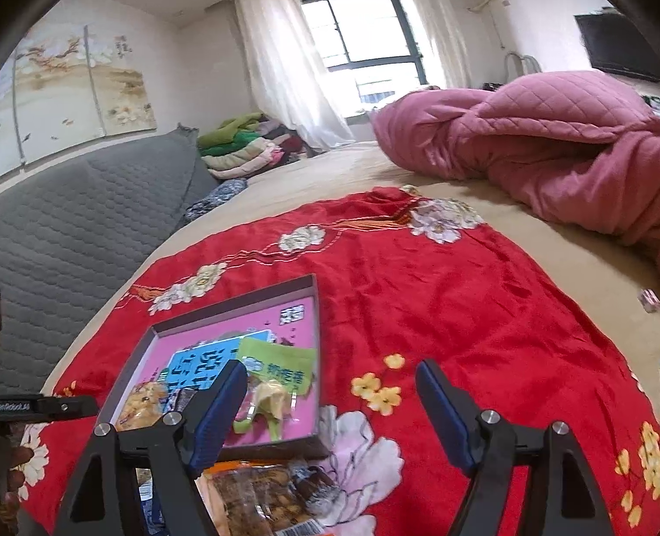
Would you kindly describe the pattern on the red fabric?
White and yellow flowers
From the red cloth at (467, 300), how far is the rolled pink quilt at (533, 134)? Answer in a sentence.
The distance of the red cloth at (467, 300) from the rolled pink quilt at (533, 134) is about 0.368m.
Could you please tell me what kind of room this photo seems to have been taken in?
It appears to be a bedroom.
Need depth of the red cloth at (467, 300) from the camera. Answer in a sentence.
The z-distance from the camera to the red cloth at (467, 300) is 0.262m.
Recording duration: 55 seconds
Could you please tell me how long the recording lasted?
55 seconds
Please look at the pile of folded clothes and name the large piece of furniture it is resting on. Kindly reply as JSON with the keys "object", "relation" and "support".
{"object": "pile of folded clothes", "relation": "on", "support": "bed"}
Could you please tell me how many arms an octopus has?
An octopus has eight arms.
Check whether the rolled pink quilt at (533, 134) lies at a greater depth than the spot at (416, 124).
No
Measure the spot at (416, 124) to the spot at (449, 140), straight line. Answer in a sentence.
The 3D distance between the spot at (416, 124) and the spot at (449, 140) comes to 0.093m.
